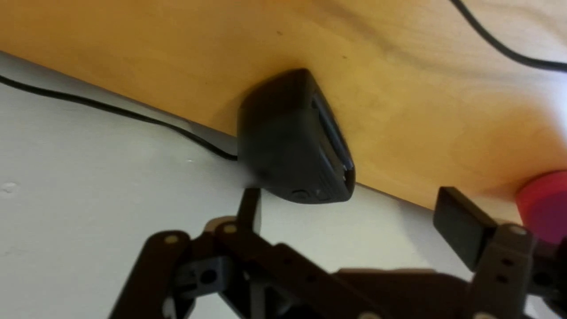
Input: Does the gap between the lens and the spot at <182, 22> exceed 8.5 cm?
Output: yep
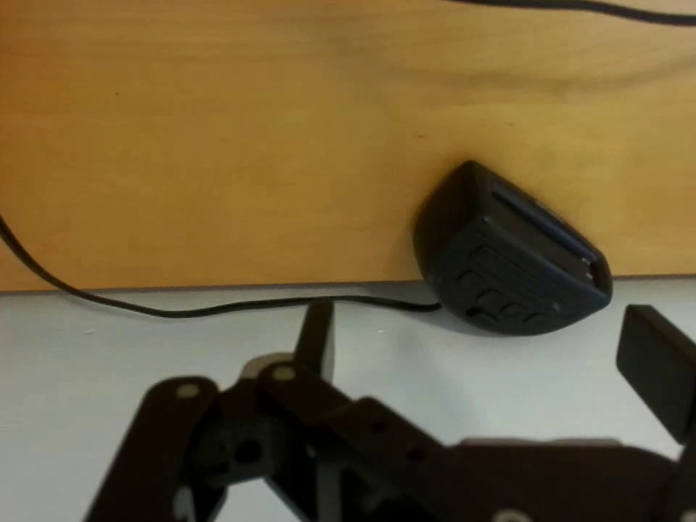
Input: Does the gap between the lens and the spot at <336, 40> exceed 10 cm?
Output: yep
